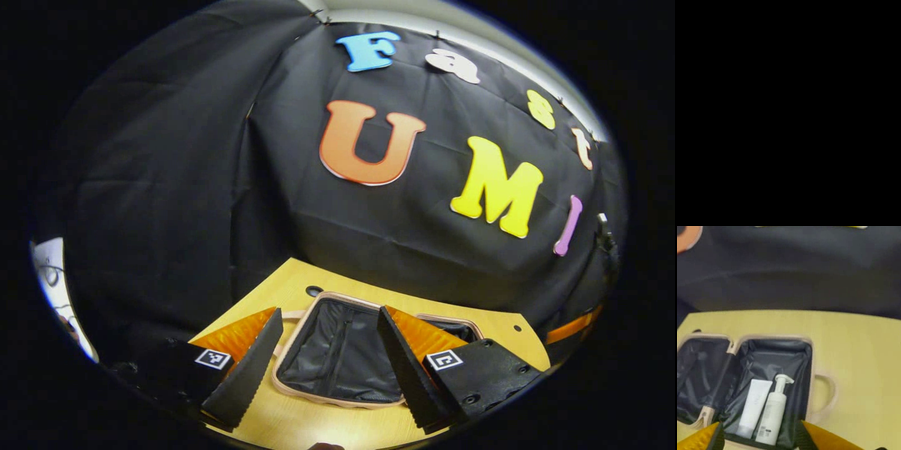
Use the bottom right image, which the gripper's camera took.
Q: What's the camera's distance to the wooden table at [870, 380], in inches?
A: 17.9 in.
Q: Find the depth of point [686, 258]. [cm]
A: 50.4 cm.
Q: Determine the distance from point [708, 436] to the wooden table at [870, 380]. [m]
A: 0.453 m.
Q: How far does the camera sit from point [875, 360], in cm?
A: 49.8 cm.
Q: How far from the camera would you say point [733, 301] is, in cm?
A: 66.9 cm.
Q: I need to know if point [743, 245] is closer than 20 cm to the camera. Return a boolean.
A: False
